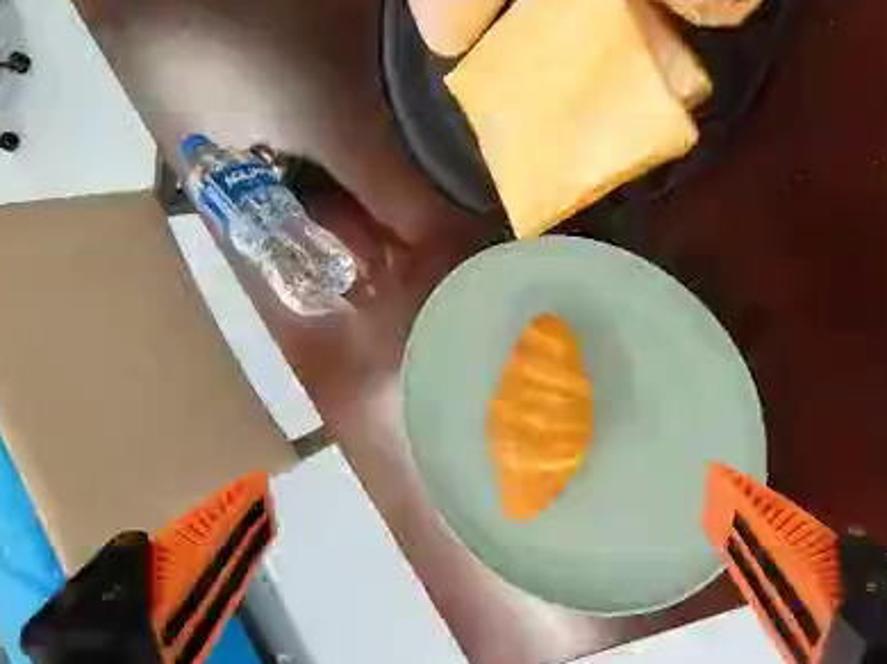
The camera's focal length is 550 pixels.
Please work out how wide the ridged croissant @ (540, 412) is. 2.6 inches.
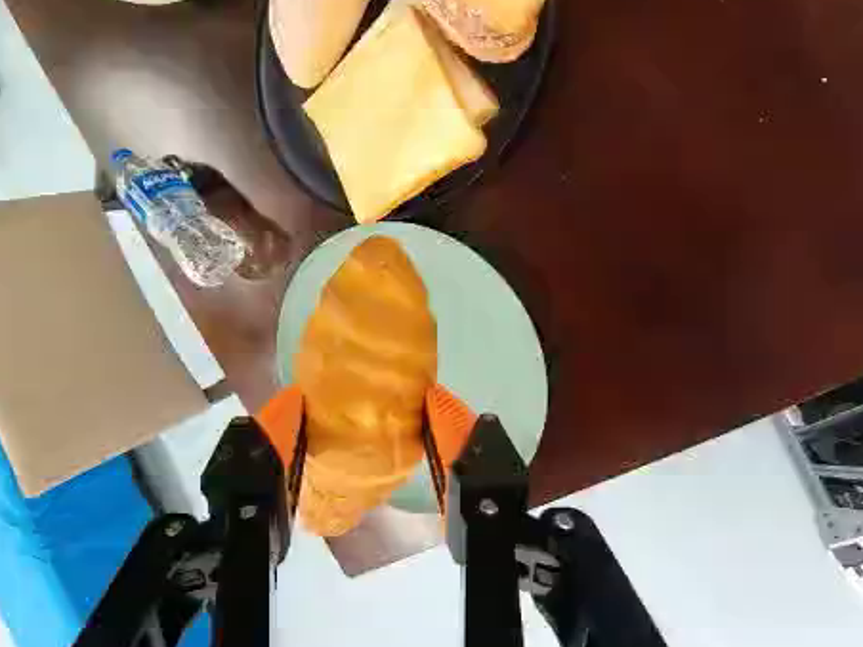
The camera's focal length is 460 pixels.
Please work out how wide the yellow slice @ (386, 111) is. 4.1 inches.
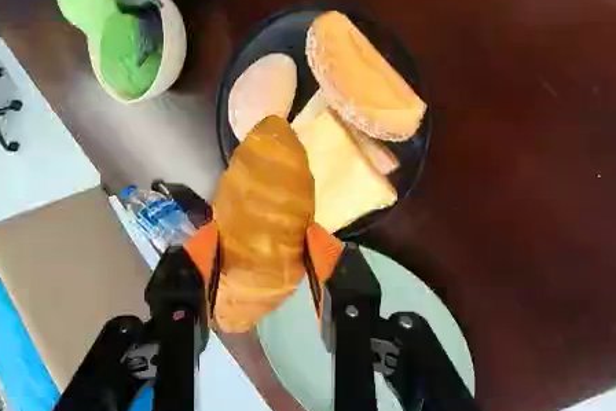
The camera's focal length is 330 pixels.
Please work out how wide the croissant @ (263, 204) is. 1.9 inches.
